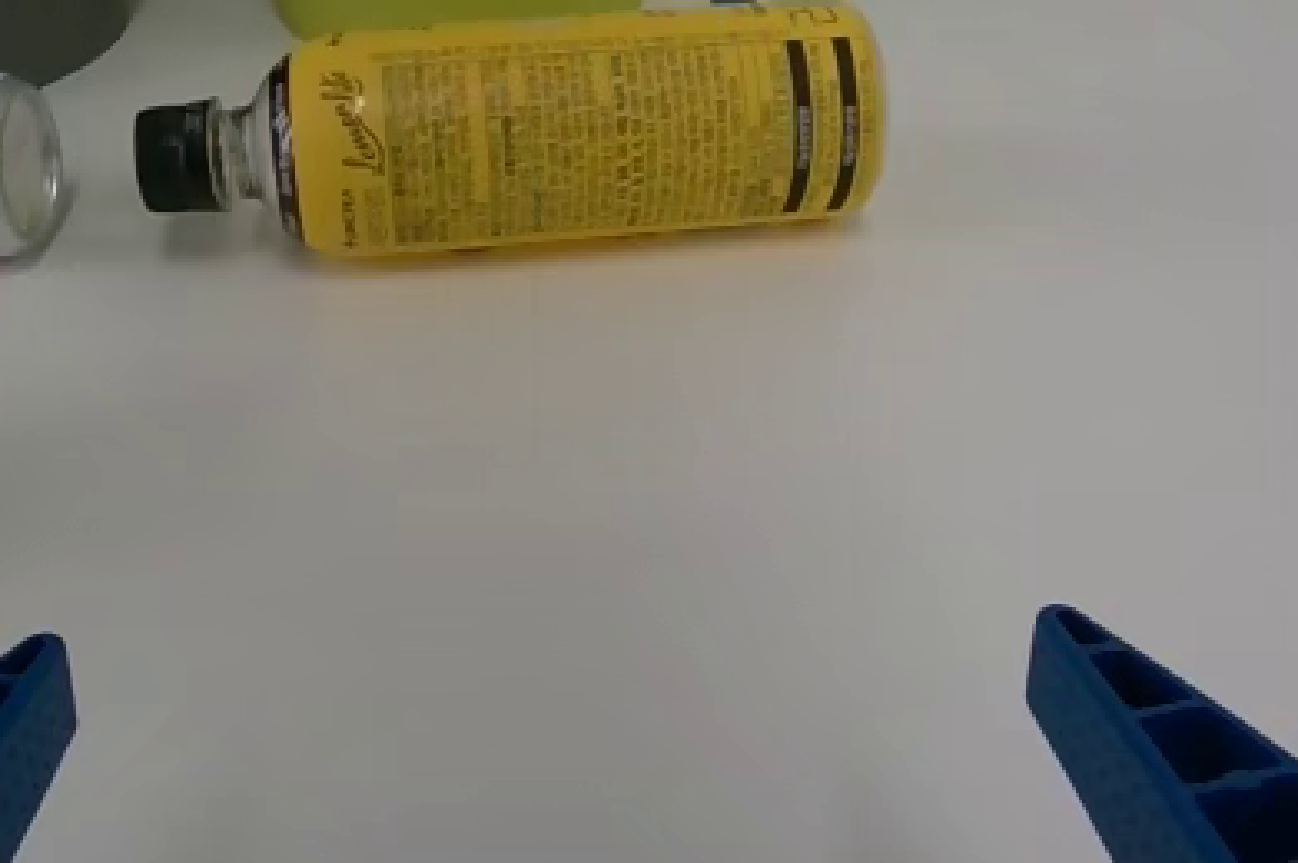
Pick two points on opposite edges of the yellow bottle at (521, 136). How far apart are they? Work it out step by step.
Real span ≈ 20.2 cm
Endpoints: (138, 168), (879, 108)
Span in pixels = √((879 − 138)² + (168 − 108)²) = 743 px
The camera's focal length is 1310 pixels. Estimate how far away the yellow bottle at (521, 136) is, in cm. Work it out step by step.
Distance from the camera = focal length × real span / span in pixels = 1310 × 20.2 / 743 = 35.6 cm
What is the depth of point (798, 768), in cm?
23.6
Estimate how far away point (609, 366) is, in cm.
33.7
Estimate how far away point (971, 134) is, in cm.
44.3
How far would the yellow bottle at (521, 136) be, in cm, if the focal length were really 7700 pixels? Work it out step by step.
Distance from the camera = focal length × real span / span in pixels = 7700 × 20.2 / 743 = 209.3 cm
